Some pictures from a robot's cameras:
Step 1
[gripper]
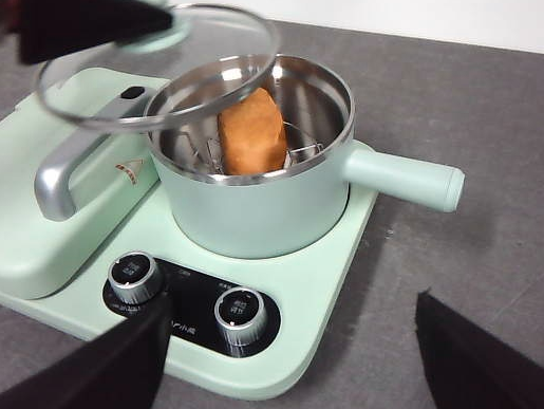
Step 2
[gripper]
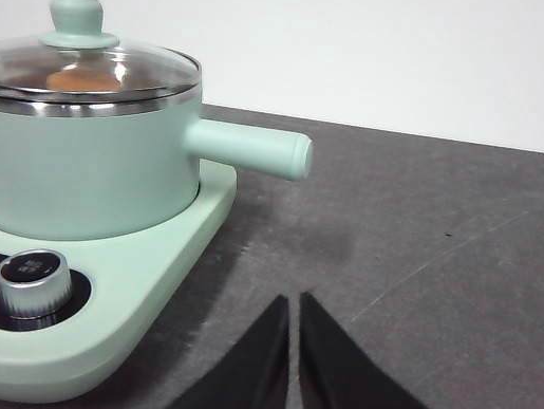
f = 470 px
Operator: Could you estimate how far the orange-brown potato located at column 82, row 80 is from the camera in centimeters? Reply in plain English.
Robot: It's 27.4 cm away.
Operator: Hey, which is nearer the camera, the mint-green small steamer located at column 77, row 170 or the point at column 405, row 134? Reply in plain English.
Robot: The mint-green small steamer located at column 77, row 170.
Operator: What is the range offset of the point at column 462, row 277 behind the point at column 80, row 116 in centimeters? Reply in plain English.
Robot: 12.6 cm behind.
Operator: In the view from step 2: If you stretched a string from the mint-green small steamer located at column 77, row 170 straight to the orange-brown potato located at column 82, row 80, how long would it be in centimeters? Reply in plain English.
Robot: About 5.1 cm apart.
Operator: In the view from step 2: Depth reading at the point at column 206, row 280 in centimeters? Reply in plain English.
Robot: The depth is 36.6 cm.
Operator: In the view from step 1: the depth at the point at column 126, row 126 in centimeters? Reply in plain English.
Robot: 33.7 cm or so.
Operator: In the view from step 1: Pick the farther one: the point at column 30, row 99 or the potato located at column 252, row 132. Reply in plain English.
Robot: The point at column 30, row 99, it's more distant.
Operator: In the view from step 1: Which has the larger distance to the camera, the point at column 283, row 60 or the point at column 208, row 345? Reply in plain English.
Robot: the point at column 283, row 60
